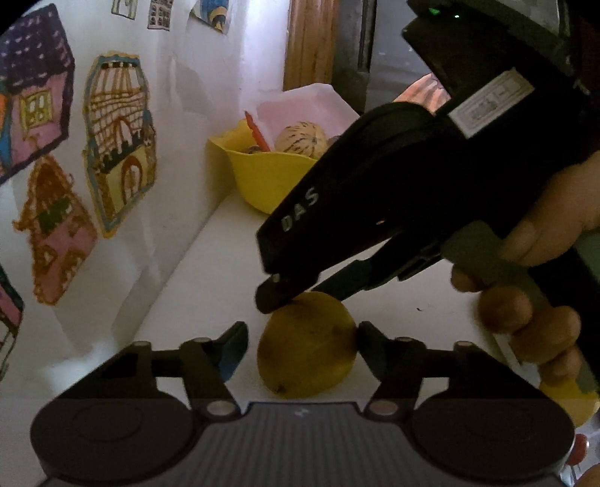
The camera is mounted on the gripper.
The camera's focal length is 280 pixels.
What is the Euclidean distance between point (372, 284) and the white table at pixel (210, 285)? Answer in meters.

Approx. 0.137 metres

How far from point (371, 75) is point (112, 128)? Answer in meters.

Approx. 0.610 metres

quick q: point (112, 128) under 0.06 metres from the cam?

No

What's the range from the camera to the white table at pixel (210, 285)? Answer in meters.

Approx. 0.230 metres

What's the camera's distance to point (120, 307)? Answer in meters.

Approx. 0.151 metres

